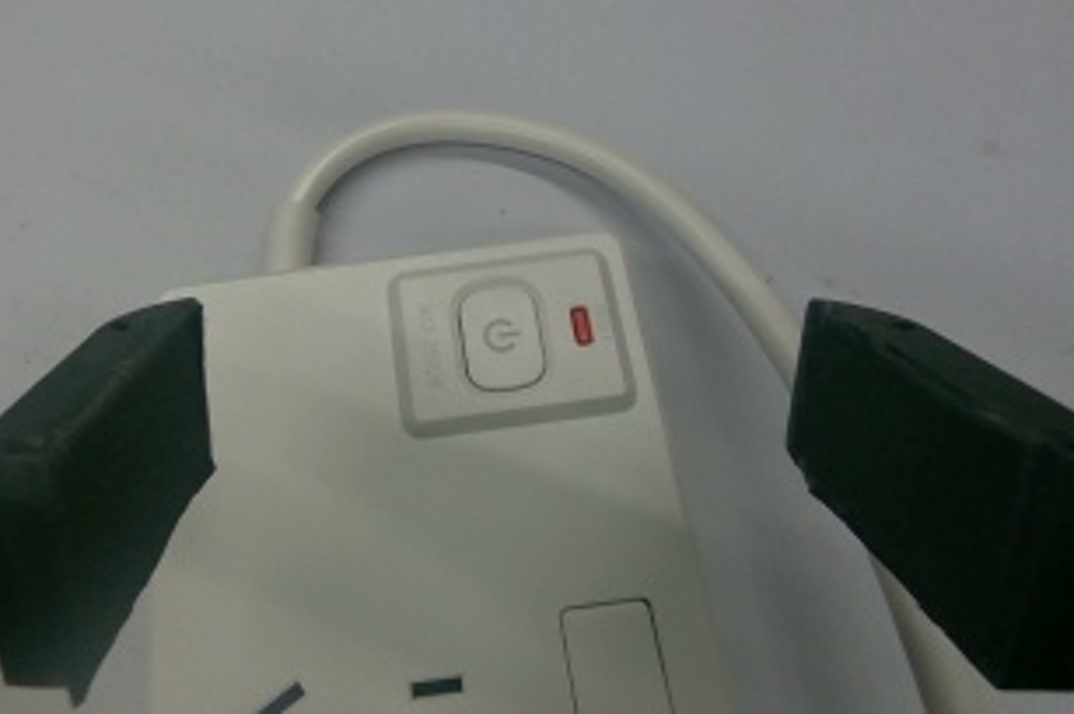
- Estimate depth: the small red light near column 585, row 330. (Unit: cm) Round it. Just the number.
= 13
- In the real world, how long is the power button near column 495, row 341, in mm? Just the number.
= 18
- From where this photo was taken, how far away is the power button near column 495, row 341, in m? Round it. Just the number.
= 0.13
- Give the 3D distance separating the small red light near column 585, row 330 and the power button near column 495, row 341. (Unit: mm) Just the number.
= 15
